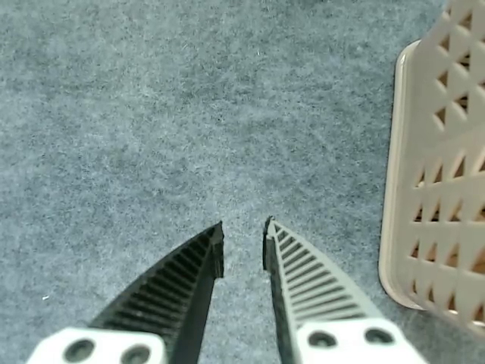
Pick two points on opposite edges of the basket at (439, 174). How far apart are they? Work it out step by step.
Actual size ≈ 12.0 cm
Edges: (431, 29), (431, 310)
Apparent size = 310 - 29 = 281 px
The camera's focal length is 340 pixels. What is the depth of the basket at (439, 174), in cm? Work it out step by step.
Depth = focal length · actual size / apparent size = 340 · 12.0 / 281 = 14.5 cm
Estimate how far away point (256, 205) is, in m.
0.187
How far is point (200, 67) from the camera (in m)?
0.198
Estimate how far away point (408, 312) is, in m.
0.174
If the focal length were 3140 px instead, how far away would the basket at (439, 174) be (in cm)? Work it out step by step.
Depth = focal length · actual size / apparent size = 3140 · 12.0 / 281 = 134.1 cm
